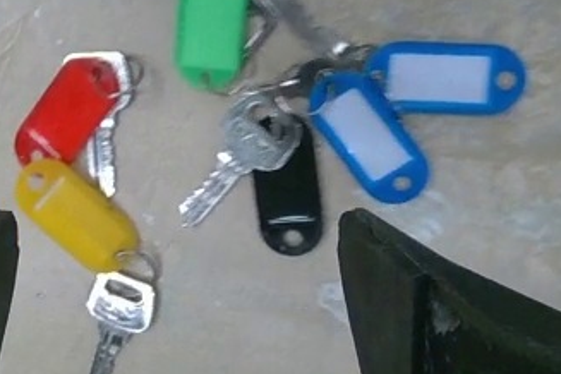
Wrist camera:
### Relative to the line the gripper points along, is the green tag located at x=215, y=14 more than 8 millimetres off?
yes

### Is the black tag located at x=289, y=199 located up or down from the green tag located at x=215, y=14, as seen in the picture?
down

### Quick check: is the black tag located at x=289, y=199 left or right of the hand in the frame?
right

